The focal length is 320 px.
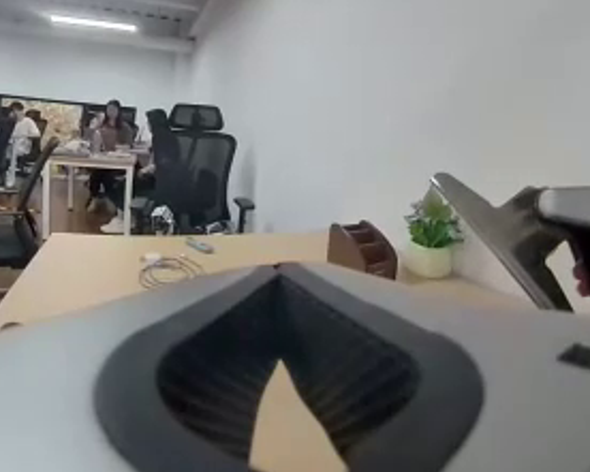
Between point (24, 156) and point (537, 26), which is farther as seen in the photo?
point (24, 156)

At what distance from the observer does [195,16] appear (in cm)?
323.4

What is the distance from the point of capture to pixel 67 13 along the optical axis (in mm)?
2870

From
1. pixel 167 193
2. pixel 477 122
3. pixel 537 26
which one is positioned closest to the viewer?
pixel 537 26

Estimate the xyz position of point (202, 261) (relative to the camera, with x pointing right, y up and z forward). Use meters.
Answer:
(-0.229, -0.071, 0.820)

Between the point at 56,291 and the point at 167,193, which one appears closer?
the point at 56,291

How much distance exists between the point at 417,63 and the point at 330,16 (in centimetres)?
58.8

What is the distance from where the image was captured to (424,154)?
919 millimetres

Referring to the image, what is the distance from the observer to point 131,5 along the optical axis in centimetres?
316.5

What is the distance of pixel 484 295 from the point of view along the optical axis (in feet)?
2.456

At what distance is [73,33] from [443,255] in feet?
15.143

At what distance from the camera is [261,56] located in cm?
184.8

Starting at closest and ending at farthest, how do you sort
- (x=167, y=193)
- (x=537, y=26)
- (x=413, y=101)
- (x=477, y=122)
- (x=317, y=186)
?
(x=537, y=26) < (x=477, y=122) < (x=413, y=101) < (x=317, y=186) < (x=167, y=193)

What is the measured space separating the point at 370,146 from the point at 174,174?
3.736ft

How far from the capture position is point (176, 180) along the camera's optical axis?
68.58 inches

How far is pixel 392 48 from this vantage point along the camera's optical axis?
0.944m

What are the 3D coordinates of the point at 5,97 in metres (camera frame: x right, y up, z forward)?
(-3.884, 1.534, 3.026)

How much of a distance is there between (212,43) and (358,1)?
95.06 inches

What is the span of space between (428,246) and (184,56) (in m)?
4.297

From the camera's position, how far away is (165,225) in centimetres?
151.7

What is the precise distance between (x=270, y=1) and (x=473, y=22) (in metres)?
1.513

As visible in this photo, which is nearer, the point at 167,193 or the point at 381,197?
the point at 381,197

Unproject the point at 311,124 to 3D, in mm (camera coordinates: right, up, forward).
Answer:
(83, 503, 1438)
